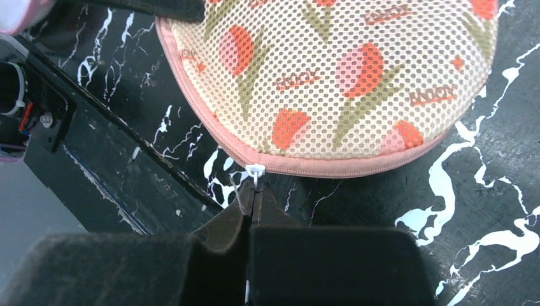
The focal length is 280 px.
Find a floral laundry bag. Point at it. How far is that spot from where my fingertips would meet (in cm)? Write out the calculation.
Where the fingertips would meet: at (255, 188), depth ≈ 14.9 cm
Floral laundry bag: at (330, 85), depth ≈ 13.5 cm
Forward = object depth - fingertip depth = 13.5 - 14.9 = -1.4 cm
Right of the fingertips ≈ 3.7 cm
Down from the fingertips ≈ -5.2 cm
Total distance = sqrt(forward^2 + right^2 + down^2) = sqrt((-1.4)^2 + 3.7^2 + (-5.2)^2) = 6.5 cm
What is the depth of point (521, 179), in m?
0.149
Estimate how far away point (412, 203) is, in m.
0.171
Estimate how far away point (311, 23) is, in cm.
14.4
